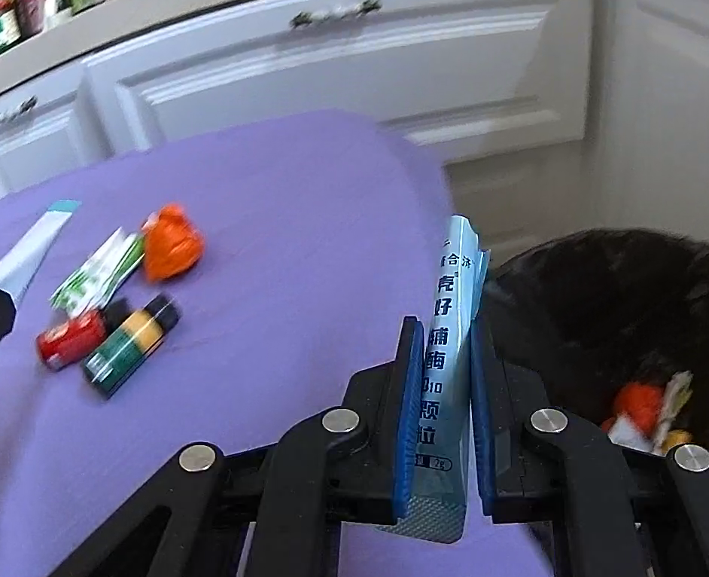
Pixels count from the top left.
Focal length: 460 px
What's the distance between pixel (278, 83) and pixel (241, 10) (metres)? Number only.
0.119
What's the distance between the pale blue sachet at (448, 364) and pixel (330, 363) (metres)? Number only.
0.119
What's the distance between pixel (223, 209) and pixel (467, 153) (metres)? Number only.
0.492
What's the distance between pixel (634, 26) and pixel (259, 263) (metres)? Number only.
0.613
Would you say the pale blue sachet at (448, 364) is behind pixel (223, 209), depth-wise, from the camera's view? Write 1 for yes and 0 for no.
0
